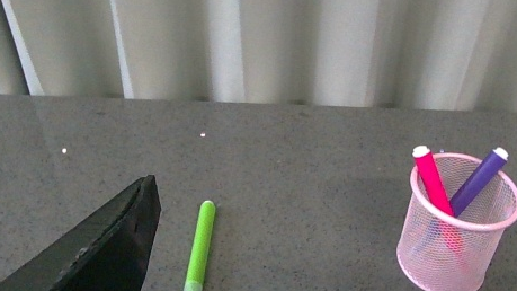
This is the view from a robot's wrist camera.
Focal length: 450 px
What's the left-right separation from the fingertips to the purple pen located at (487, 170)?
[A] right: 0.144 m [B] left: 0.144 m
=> [A] right: 0.144 m
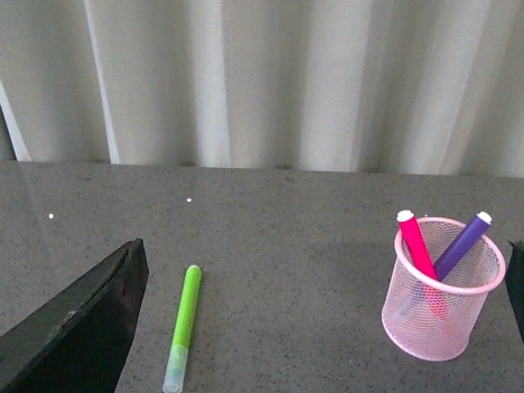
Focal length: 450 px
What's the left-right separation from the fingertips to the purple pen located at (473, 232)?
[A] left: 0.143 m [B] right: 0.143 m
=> [B] right: 0.143 m
